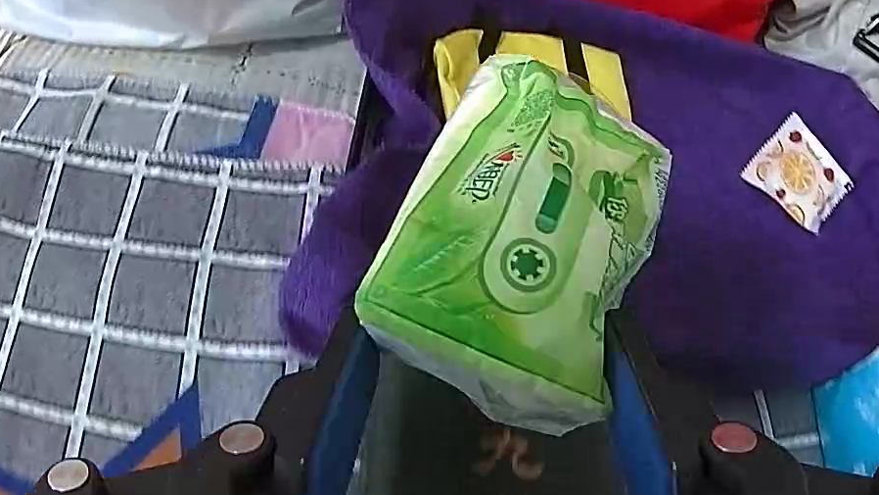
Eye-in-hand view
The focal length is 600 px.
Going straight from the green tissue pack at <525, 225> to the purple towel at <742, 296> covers 22 cm.
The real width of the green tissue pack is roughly 5 cm.
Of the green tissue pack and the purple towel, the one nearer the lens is the green tissue pack.
